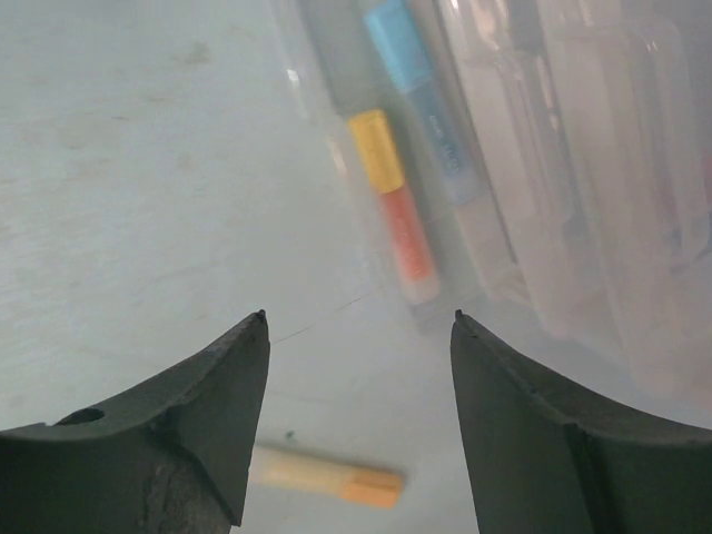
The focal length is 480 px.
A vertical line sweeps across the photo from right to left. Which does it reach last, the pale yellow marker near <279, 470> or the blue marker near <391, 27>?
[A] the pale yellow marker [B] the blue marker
A
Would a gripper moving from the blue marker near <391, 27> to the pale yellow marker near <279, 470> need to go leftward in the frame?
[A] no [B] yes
B
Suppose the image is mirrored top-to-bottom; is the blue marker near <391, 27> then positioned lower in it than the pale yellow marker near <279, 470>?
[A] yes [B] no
A
